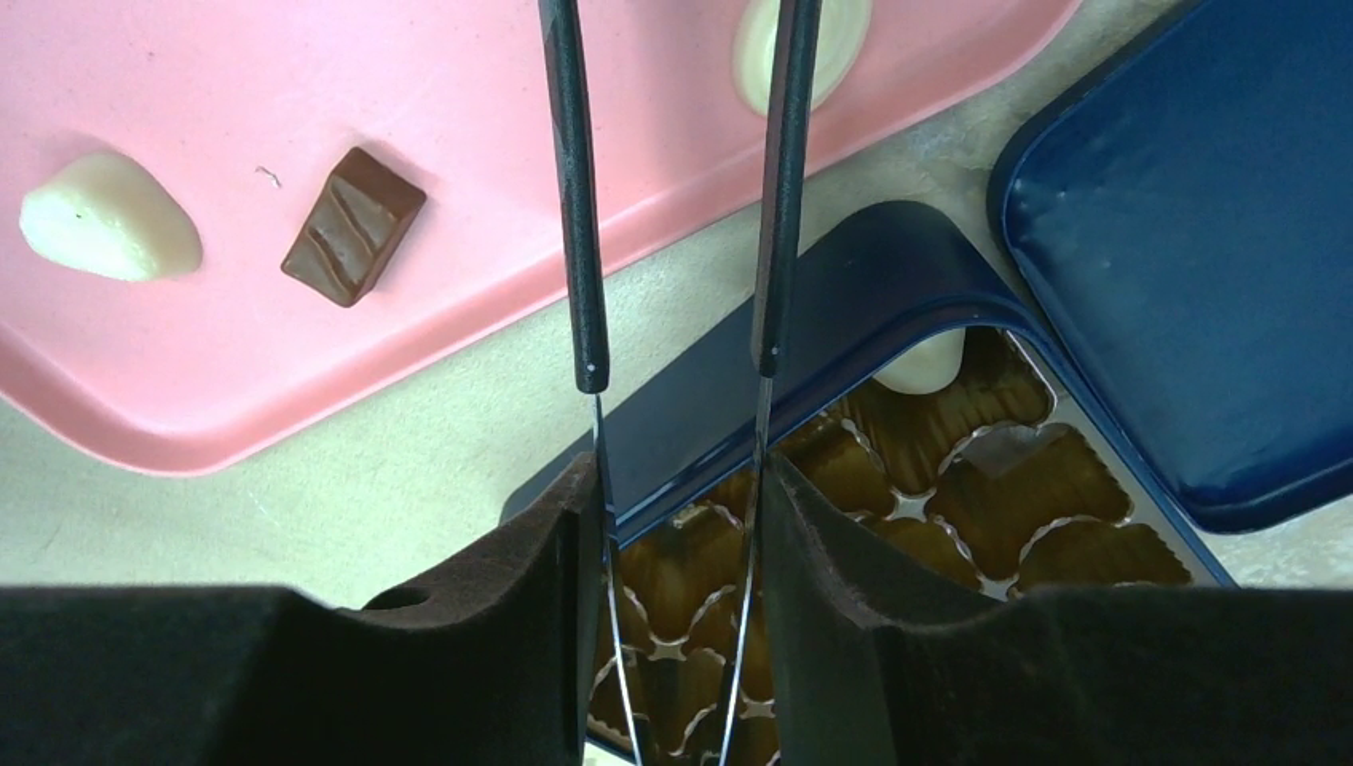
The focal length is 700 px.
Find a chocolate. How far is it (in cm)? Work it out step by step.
Pixel: (369, 203)
Opposite edges: (316, 289), (388, 169)
Span in the image = sqrt((388 - 316)^2 + (289 - 169)^2) = 140 px
Actual span: about 3.5 cm
Distance = focal length * actual span / span in the image = 700 * 3.5 / 140 = 17.5 cm
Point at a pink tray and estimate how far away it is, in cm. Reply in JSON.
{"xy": [176, 371], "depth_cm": 20.7}
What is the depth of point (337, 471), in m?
0.236
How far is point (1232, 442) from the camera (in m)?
0.233
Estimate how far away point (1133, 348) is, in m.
0.209
